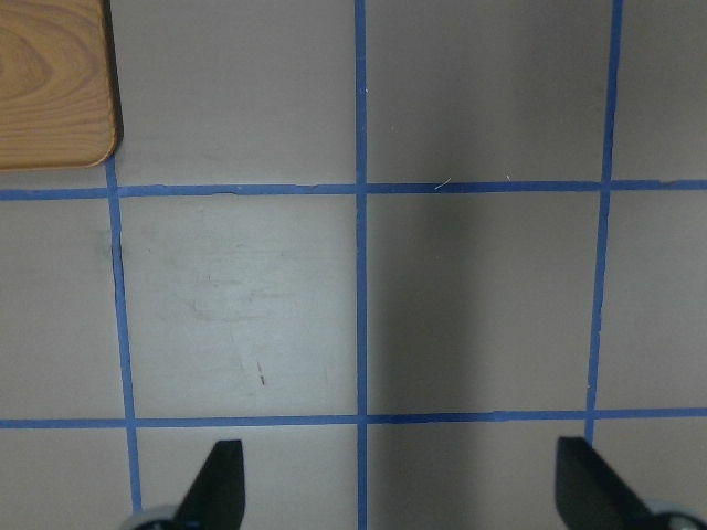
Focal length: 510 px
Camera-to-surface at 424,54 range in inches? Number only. 19.0
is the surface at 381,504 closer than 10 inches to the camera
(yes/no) No
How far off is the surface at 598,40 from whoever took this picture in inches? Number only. 19.0
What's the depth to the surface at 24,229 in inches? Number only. 19.7
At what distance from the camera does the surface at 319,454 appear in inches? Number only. 21.3
